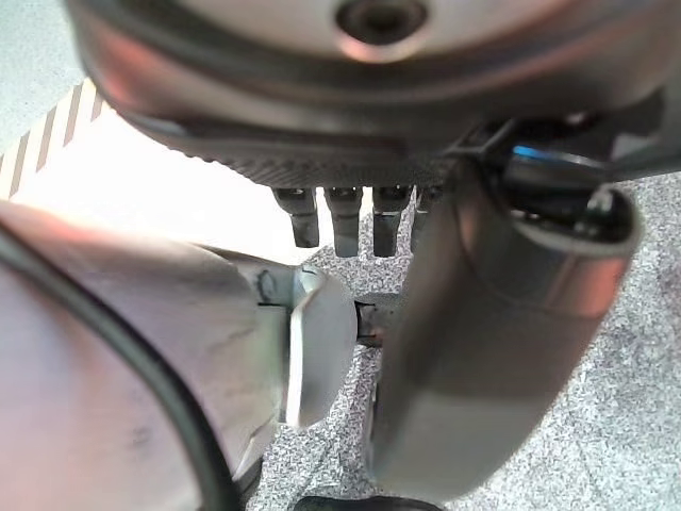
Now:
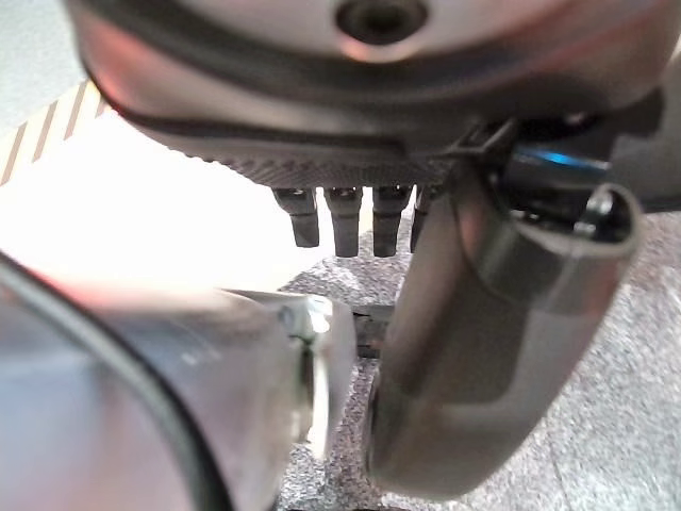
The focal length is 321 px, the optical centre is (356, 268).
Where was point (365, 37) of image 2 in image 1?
on the gripper
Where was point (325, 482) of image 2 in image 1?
[339, 470]
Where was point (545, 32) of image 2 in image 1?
on the gripper
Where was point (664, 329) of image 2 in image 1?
out of view
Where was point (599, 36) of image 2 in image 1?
on the gripper
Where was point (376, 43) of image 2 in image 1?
on the gripper
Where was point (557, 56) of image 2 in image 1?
on the gripper
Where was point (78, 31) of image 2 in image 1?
on the gripper
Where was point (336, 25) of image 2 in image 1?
on the gripper
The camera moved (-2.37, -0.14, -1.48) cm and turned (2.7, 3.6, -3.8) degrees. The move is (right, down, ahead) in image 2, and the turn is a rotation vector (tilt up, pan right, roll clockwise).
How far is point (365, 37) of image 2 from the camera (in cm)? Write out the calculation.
In image 1: it moves with the camera, so can't triangulate
Depth by eye ≈ 4.5 cm
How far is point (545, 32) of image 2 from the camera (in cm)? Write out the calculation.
In image 1: it moves with the camera, so can't triangulate
Depth by eye ≈ 4.3 cm
